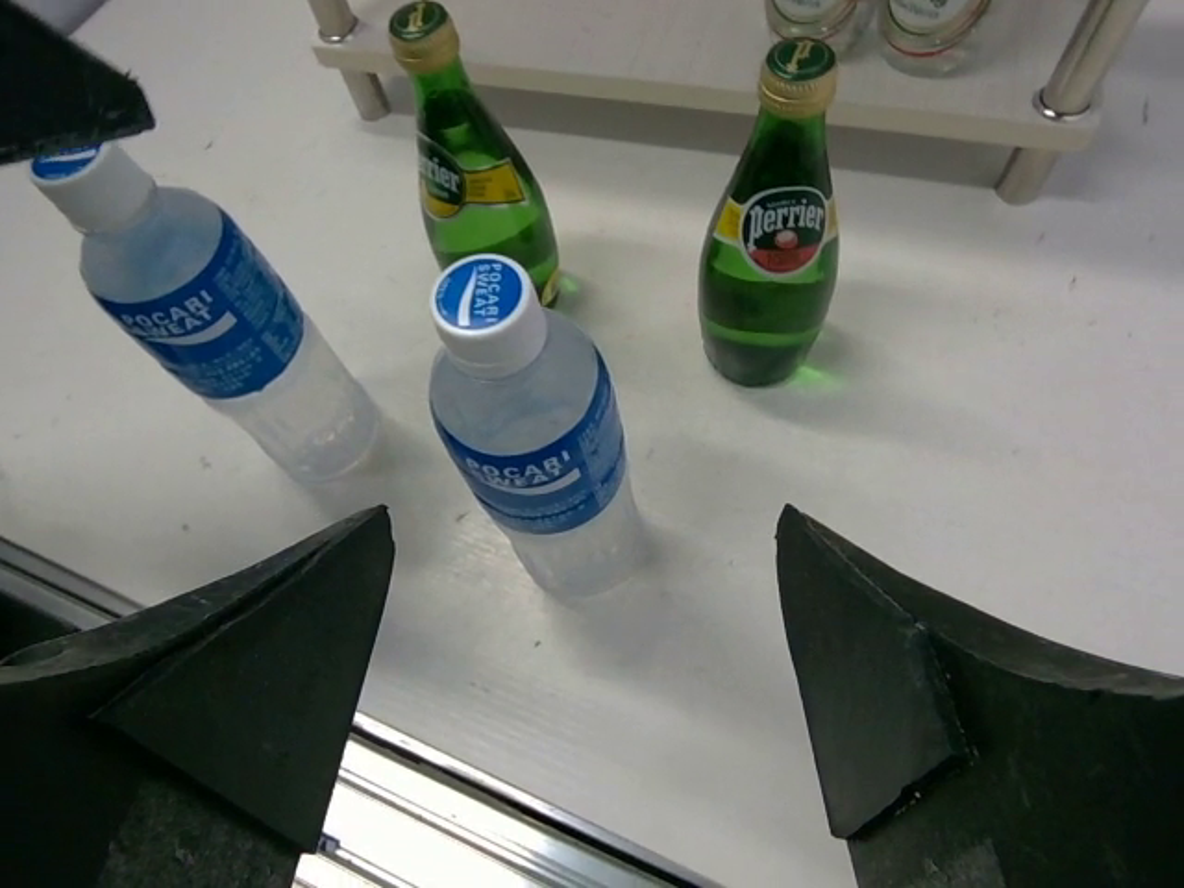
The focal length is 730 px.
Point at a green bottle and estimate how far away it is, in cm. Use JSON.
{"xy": [770, 250], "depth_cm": 31.7}
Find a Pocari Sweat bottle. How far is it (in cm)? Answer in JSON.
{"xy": [171, 267], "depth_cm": 27.3}
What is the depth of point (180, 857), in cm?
7.9
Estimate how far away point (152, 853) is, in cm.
7.5
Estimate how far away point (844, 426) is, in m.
0.397
